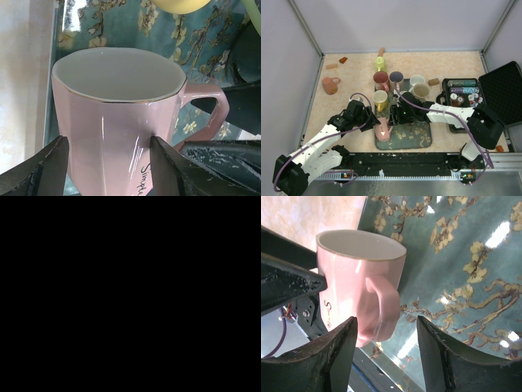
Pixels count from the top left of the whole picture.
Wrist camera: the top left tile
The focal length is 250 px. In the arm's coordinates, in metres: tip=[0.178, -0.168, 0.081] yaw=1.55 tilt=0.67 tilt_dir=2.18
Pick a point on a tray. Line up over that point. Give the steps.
Tray: pixel (113, 11)
Going straight down, the gripper lands at: (107, 143)
Offset right in the picture ≈ 0.046 m
Offset up in the picture ≈ 0.064 m
Picture right, in the arm's axes = (cos(yaw), sin(yaw)) = (cos(1.55), sin(1.55)) = (0.021, 1.000)
Picture up, in the arm's axes = (-sin(yaw), cos(yaw)) = (-1.000, 0.021)
Move = offset right · picture right + offset up · picture up = 0.046 · (0.021, 1.000) + 0.064 · (-1.000, 0.021) = (-0.063, 0.047) m
Goal = tip + move = (0.178, -0.168) + (-0.063, 0.047) = (0.115, -0.121) m
Distance to move = √((-0.063)² + 0.047²) = 0.079 m
Lined up before moving (within 0.02 m)? 0.079 ≥ 0.02, so no
